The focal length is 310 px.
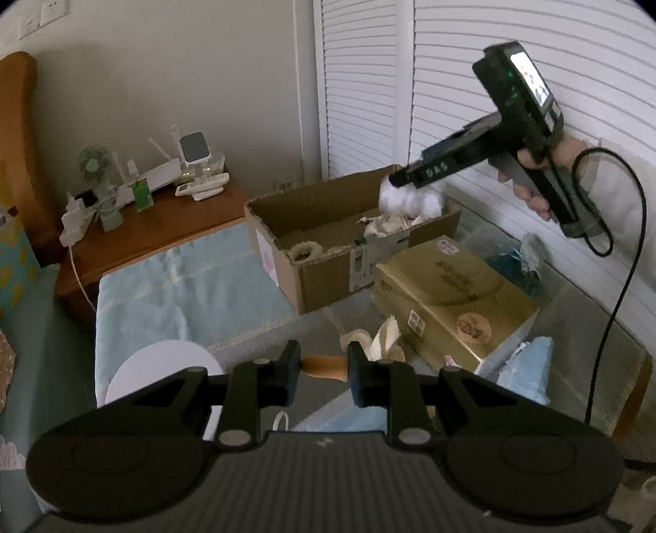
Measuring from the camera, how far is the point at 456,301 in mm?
231

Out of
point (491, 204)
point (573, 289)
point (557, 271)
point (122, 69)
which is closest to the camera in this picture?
point (573, 289)

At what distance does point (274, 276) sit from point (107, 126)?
75.9cm

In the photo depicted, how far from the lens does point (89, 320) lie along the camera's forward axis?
521 millimetres

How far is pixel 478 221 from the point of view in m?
0.422

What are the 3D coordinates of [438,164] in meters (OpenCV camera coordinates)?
(0.090, -0.088, 0.221)

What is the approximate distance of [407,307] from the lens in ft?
0.834

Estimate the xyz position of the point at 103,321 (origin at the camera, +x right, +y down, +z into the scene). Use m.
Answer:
(-0.278, 0.058, 0.307)

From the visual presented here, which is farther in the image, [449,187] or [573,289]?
[449,187]

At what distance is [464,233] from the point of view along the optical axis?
40.0 centimetres

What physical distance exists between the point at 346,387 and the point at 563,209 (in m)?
0.234

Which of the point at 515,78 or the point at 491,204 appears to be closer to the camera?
the point at 515,78

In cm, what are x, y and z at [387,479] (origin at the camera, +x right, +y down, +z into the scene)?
(1.2, 3.8, 4.7)

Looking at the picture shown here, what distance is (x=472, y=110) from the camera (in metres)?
0.390

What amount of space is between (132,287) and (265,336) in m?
0.213

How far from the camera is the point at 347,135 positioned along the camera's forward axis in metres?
0.814

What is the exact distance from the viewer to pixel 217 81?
0.725m

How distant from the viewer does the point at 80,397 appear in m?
0.442

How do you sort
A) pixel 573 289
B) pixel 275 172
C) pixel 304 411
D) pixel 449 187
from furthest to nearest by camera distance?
pixel 275 172 → pixel 449 187 → pixel 573 289 → pixel 304 411

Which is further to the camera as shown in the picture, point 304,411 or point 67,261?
point 67,261

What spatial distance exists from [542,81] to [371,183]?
28.2 centimetres

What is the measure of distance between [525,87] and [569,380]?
0.266m

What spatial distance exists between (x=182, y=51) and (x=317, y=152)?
57.4 cm
